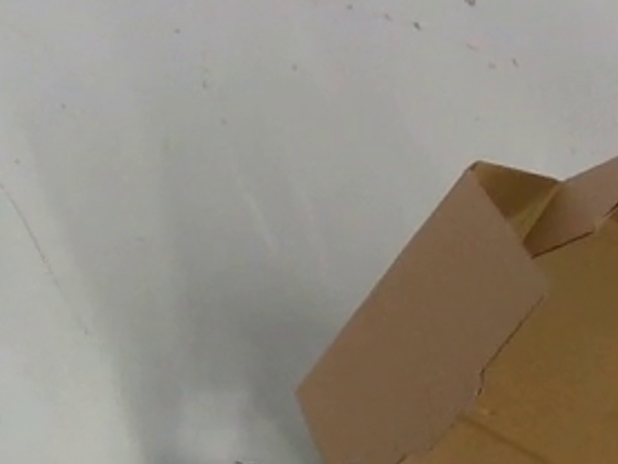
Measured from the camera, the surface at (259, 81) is 400 mm away.
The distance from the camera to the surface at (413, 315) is 242 mm.
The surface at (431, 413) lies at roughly 223 mm from the camera.
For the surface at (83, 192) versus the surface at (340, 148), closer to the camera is the surface at (83, 192).
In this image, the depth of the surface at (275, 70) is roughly 410 mm.
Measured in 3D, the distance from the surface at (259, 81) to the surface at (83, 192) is 112 mm.
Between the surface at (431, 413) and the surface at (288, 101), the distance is 210 mm.
